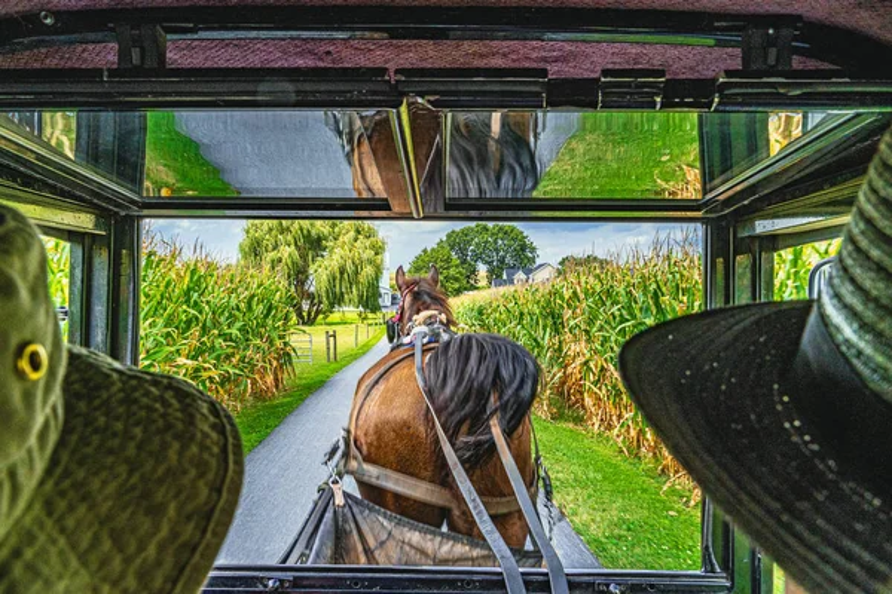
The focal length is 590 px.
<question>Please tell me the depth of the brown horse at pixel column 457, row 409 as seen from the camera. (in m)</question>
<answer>2.37 m</answer>
